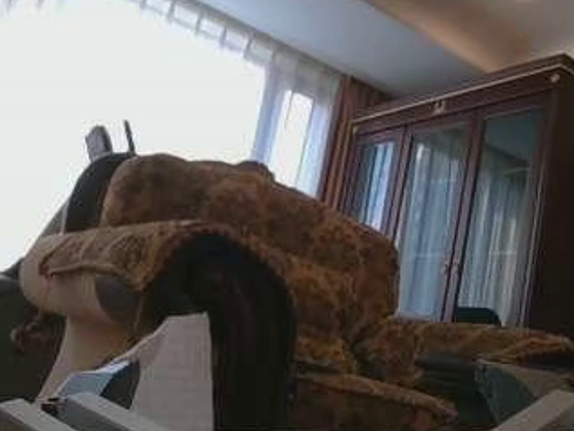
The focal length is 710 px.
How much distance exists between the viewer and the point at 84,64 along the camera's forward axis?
158.68 inches

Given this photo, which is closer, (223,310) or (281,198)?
(223,310)

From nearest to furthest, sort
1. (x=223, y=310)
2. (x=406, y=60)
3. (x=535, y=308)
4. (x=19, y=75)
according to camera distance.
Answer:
(x=223, y=310) < (x=535, y=308) < (x=19, y=75) < (x=406, y=60)

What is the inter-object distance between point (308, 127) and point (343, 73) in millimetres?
443

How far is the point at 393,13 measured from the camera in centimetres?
378.9

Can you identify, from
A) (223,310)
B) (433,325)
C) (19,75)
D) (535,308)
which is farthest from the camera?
(19,75)

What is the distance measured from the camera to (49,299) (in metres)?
1.632

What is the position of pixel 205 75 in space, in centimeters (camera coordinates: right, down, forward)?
(-51.0, -88.0, 441.7)

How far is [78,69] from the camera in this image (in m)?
4.010

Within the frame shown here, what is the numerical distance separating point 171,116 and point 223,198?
93.46 inches

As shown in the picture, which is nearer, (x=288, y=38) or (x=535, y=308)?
(x=535, y=308)

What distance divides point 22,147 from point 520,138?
8.561 ft

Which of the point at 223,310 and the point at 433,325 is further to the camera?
the point at 433,325

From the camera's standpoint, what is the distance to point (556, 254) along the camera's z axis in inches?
127.62

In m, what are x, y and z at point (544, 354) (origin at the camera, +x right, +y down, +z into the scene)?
(0.619, 0.334, 1.714)

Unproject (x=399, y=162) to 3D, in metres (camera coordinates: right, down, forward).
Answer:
(0.659, -0.317, 4.184)

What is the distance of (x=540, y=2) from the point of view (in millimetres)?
3797

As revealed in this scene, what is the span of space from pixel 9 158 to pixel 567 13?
3.116 metres

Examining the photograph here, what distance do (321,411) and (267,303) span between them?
9.29 inches

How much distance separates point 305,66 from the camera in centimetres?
477.2

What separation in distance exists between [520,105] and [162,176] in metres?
2.221

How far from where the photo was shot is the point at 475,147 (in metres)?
3.665

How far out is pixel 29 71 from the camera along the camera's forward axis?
386.8cm
